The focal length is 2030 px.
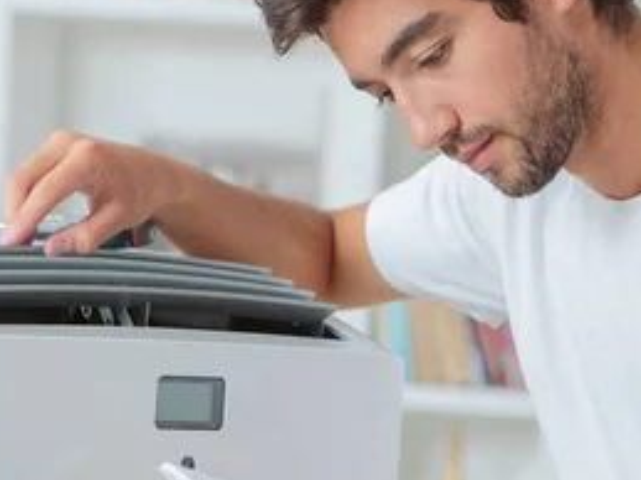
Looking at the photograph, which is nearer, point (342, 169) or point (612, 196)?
point (612, 196)

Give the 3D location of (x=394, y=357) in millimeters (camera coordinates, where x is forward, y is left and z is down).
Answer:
(1382, -51, 80)

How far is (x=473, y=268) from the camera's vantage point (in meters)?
1.86

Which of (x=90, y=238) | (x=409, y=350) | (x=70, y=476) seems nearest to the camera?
(x=70, y=476)

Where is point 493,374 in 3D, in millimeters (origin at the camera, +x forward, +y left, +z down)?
(3947, -338, 263)

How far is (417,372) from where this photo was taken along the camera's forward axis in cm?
397

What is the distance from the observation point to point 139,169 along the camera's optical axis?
1.65 meters

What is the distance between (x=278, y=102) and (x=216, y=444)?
119 inches

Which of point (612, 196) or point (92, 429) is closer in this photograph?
point (92, 429)

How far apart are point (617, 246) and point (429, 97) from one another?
198mm

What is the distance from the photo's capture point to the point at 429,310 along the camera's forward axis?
395cm

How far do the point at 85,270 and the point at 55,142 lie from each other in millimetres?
276

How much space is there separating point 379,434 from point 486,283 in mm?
526

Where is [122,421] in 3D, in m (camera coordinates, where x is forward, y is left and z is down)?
(1.24, 0.12, 0.11)

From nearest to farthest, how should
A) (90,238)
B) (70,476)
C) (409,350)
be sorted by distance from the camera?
1. (70,476)
2. (90,238)
3. (409,350)

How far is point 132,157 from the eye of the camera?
1.65 metres

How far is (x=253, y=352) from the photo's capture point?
1.29m

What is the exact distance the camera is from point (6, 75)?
4042 millimetres

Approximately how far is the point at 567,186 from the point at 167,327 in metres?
0.46

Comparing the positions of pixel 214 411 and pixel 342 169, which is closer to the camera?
pixel 214 411

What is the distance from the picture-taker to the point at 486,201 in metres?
1.80

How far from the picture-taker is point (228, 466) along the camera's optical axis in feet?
4.21

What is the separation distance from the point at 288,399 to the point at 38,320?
0.19 meters
